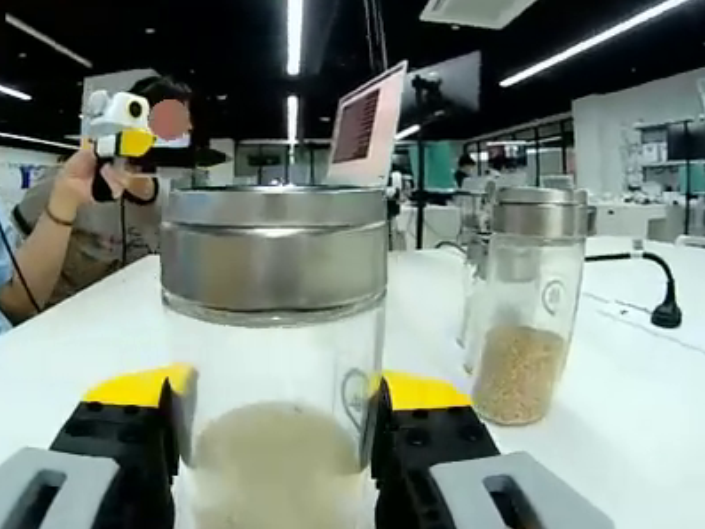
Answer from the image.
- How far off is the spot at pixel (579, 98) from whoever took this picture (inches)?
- Around 167.1 in
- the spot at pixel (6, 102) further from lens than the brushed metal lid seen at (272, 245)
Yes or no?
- Yes
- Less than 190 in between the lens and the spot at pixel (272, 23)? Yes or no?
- Yes
